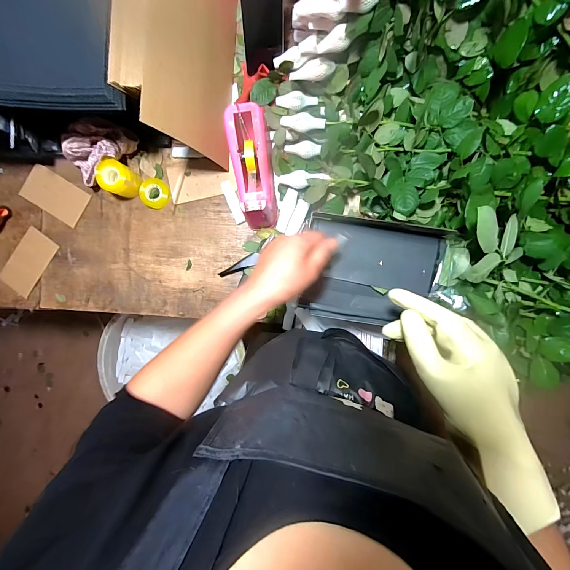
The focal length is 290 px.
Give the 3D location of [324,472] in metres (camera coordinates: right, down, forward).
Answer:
(0.027, 0.128, 0.202)

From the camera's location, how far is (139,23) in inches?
16.21

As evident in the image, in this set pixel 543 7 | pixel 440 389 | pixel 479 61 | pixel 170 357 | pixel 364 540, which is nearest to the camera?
pixel 364 540

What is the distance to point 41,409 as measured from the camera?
1.60 m

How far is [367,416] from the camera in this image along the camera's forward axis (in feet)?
0.83

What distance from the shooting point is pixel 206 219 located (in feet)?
2.02

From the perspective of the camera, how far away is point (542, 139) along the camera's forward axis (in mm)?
472

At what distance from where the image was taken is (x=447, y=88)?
0.51m

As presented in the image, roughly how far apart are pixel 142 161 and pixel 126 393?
1.574ft

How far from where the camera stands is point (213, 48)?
0.54m

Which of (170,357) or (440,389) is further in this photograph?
(170,357)

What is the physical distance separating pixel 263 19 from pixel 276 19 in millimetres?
25

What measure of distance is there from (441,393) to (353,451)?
5.50 inches

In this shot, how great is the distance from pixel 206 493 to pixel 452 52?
680mm

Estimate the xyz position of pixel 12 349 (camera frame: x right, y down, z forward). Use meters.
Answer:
(-1.391, 0.329, 1.500)

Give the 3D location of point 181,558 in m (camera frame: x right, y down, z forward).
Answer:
(-0.059, 0.156, 0.168)

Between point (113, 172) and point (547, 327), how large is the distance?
0.82 m

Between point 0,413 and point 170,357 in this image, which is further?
point 0,413

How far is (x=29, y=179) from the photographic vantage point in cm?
62.7

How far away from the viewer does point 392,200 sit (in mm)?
514

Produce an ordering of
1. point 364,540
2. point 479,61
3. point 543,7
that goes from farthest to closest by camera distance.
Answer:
point 479,61, point 543,7, point 364,540

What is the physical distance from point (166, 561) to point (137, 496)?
45 mm
